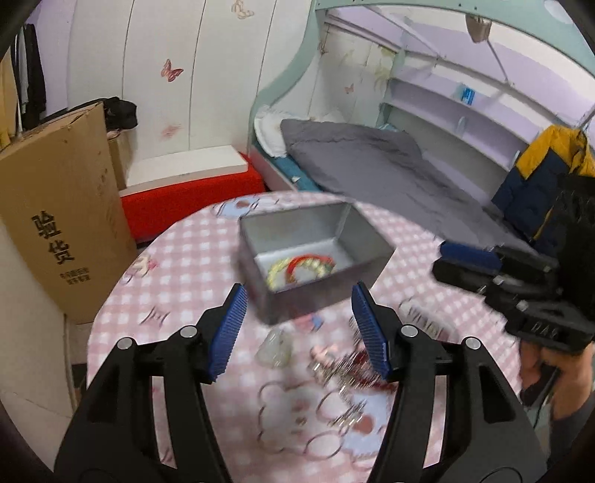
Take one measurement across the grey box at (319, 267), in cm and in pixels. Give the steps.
Actual size ≈ 11.0 cm
Endpoints: (302, 207), (330, 304)
Apparent size = √((330 − 302)² + (304 − 207)²) = 101 px
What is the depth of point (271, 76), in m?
1.143
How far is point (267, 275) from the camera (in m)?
0.251
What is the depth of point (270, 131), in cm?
121.7
